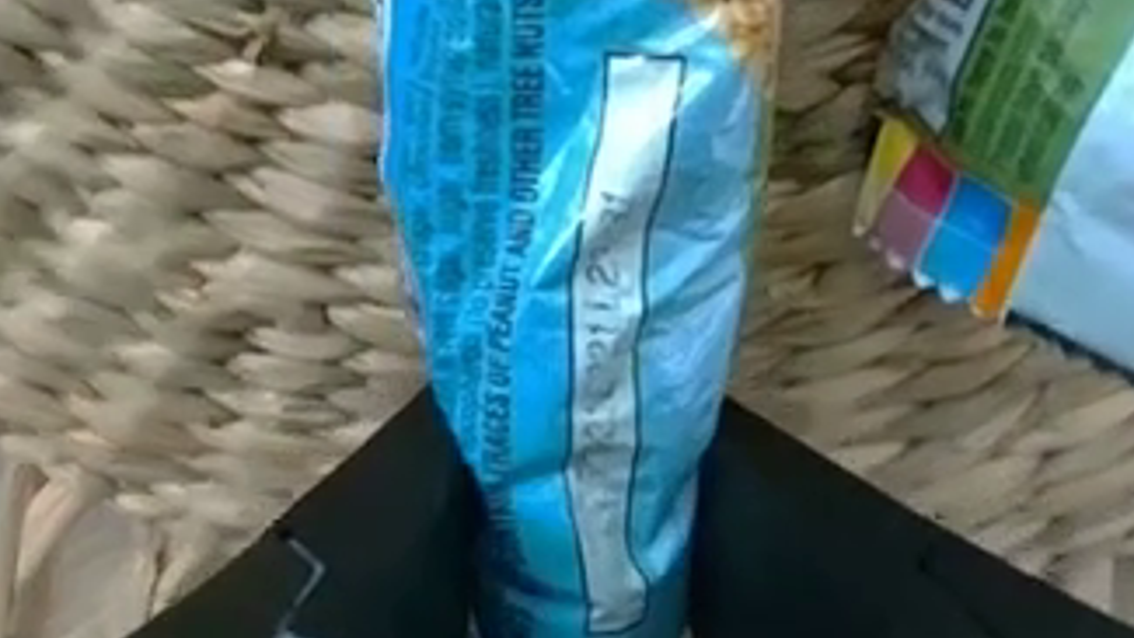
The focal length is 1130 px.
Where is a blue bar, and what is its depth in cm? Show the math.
Location: (573, 263)
Opposite edges: (385, 186), (747, 241)
Span in the image = √((747 − 385)² + (241 − 186)²) = 366 px
Real span ≈ 2.7 cm
Depth = focal length × real span / span in the image = 1130 × 2.7 / 366 = 8.3 cm
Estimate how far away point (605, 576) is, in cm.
8.5
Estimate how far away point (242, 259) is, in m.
0.110
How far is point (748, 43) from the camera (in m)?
0.075
